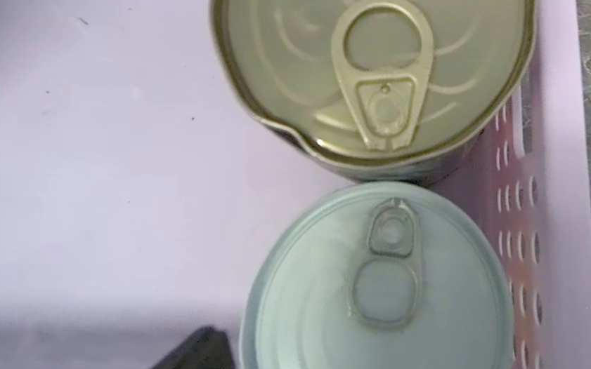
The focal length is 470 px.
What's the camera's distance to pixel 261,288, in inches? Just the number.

5.9

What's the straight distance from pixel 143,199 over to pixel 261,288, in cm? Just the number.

9.5

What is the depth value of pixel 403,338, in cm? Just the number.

13.6

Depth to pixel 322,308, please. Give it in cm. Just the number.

14.4

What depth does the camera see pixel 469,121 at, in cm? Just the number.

9.7

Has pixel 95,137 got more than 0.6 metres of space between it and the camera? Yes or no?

no

